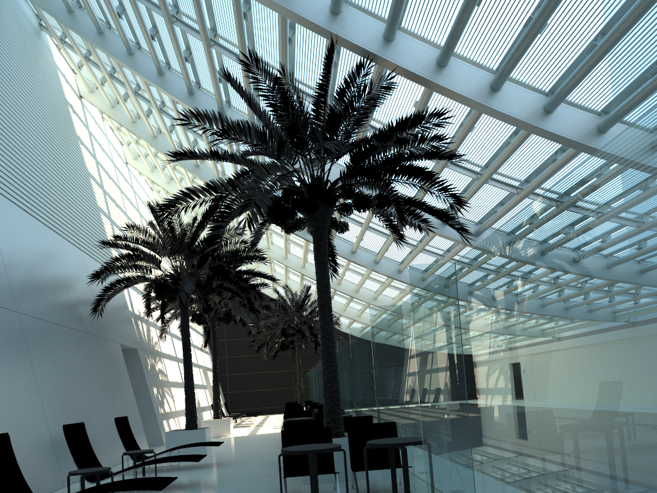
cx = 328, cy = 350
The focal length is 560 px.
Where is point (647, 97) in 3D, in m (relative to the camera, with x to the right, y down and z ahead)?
(4.66, -3.69, 8.17)

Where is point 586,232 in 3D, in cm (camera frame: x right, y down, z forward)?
(156, -71, 339)

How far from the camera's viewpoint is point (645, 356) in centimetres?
291

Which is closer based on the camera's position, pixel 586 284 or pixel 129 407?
pixel 586 284

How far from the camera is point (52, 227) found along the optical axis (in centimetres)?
1345

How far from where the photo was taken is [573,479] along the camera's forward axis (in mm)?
3743

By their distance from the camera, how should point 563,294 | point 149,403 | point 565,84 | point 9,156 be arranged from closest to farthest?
point 563,294 < point 565,84 < point 9,156 < point 149,403

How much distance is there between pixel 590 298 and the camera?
339cm

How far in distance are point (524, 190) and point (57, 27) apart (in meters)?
15.8

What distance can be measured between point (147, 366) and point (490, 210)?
12070 mm

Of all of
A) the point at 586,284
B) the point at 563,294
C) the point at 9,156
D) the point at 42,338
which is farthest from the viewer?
the point at 9,156

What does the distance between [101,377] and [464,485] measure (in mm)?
10736

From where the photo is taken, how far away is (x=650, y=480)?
294 centimetres

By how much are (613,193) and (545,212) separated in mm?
803

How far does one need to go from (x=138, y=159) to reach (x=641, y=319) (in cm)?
2791

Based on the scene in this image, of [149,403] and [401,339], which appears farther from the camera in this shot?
[149,403]

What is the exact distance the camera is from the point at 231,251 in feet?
46.6

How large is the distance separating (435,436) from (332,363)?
3.54 meters

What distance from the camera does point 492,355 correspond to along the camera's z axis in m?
5.05

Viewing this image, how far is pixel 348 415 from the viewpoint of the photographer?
530 inches

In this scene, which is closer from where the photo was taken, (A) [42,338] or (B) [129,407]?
(A) [42,338]

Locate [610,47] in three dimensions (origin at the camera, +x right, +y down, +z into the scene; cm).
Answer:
(376, -404, 745)

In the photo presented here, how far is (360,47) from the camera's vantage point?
29.8 ft
